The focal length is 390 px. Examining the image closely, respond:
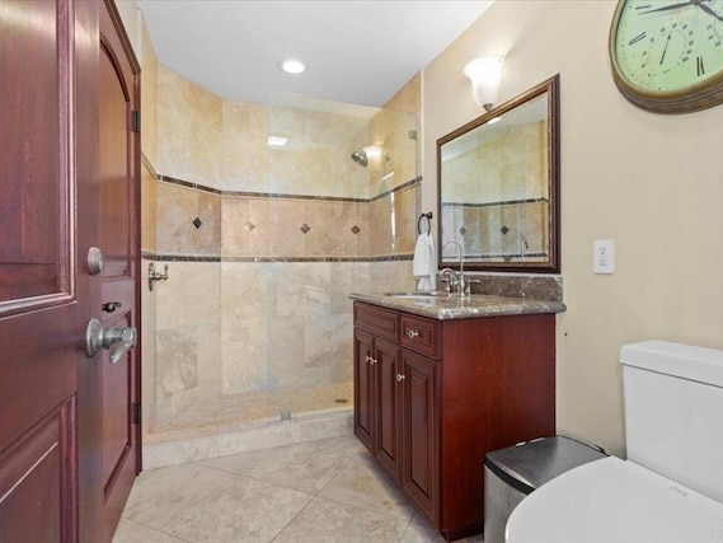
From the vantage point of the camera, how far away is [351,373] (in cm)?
306

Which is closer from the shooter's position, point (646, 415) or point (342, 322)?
point (646, 415)

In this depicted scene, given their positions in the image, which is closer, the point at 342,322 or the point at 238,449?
the point at 238,449

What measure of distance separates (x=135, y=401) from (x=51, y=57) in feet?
5.87

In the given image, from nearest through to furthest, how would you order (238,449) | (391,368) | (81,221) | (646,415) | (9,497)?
(9,497) → (81,221) → (646,415) → (391,368) → (238,449)

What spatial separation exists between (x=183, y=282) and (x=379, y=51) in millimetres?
1917

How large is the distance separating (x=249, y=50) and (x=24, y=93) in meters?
2.09

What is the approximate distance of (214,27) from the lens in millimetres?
2096

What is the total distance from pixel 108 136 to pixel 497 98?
5.42ft

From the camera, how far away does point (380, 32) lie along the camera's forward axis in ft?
6.88

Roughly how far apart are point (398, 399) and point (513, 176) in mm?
1132

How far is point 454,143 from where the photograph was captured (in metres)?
2.20

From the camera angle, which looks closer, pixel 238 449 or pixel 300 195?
pixel 238 449

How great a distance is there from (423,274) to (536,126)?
964 millimetres

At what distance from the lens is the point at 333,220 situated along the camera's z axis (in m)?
3.23

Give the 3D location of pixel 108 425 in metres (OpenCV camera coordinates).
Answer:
(-0.94, 0.57, 1.50)

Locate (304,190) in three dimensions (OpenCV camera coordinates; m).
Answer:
(-0.45, -0.65, 3.15)

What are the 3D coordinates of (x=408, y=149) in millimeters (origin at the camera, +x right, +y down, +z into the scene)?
(324, -835, 2678)

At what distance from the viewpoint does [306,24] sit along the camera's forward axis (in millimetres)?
2045

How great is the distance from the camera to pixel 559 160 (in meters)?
1.52

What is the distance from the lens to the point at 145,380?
7.07ft

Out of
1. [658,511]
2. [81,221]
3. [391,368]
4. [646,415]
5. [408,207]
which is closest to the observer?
[81,221]

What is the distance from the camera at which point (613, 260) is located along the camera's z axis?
1.31m
